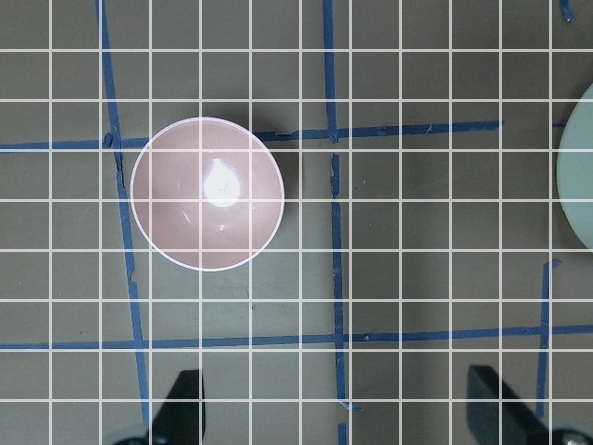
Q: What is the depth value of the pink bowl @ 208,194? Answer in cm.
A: 48.0 cm
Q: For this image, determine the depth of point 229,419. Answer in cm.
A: 53.4 cm
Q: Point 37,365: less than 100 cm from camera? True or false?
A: true
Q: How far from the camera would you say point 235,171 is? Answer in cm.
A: 47.5 cm
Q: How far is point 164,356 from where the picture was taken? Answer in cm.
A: 52.3 cm
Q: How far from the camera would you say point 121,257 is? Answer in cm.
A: 50.3 cm
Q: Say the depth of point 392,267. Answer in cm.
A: 49.4 cm
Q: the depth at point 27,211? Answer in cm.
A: 49.7 cm
